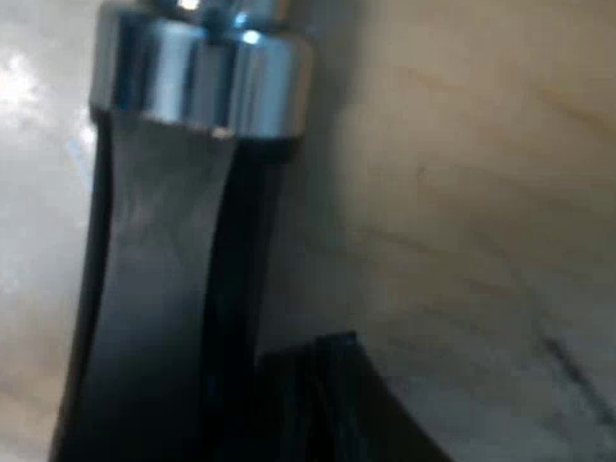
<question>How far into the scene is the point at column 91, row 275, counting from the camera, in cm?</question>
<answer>9.2 cm</answer>
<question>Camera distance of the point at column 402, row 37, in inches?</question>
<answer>3.9 in</answer>
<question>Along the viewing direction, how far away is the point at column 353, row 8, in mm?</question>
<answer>98 mm</answer>
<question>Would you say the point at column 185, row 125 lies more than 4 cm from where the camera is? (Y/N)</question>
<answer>Y</answer>
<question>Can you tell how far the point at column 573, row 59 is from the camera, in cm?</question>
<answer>9.7 cm</answer>
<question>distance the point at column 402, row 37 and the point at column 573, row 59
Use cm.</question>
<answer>2.1 cm</answer>
